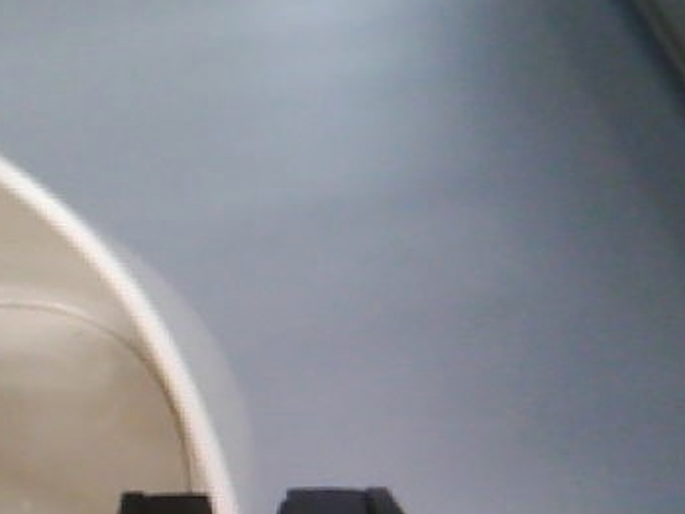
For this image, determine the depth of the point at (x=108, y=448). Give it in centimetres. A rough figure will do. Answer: Depth: 18 cm.
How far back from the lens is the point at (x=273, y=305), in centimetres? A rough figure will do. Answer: Looks like 123 cm.
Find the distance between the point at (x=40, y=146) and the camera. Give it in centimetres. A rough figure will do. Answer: The depth is 137 cm.
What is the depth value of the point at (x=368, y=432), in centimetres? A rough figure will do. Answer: Around 113 cm.
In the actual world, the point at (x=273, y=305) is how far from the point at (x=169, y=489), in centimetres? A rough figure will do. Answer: roughly 105 cm
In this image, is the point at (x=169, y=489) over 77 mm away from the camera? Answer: yes
